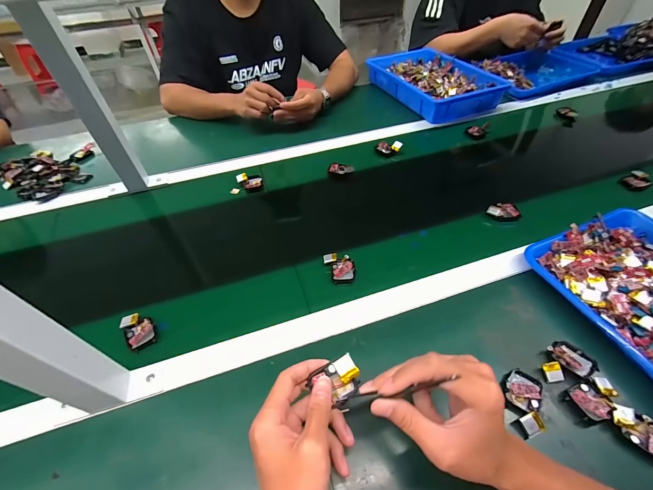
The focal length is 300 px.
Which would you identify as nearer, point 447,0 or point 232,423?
point 232,423

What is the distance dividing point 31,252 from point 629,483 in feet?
5.025

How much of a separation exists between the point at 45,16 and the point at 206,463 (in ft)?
2.024

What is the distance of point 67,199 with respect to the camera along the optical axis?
2.058 feet

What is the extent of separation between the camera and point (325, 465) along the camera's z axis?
23.8 centimetres

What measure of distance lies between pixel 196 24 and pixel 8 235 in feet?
3.121

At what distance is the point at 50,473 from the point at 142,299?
467mm

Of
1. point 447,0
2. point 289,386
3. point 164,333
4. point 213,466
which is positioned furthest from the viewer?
point 447,0

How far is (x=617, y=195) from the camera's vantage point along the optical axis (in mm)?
601

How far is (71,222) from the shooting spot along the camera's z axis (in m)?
0.640

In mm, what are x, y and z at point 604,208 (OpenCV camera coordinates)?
(571, -76, 618)

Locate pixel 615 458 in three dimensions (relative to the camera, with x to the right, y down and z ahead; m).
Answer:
(0.304, 0.225, 0.317)

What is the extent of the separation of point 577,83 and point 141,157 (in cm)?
131.0

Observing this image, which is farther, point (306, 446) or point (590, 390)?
point (590, 390)

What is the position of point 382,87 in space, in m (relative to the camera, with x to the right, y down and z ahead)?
(0.166, -0.466, 0.895)

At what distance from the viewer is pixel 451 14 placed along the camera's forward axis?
1.006 metres

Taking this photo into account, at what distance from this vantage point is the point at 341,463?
0.267m

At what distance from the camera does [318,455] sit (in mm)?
237

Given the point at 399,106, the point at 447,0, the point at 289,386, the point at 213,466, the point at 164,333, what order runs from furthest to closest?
the point at 447,0, the point at 399,106, the point at 164,333, the point at 213,466, the point at 289,386

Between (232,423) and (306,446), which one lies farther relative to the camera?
(232,423)

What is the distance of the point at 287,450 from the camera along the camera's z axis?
24.2cm

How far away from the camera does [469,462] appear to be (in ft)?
0.768

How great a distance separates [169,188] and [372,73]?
680 mm
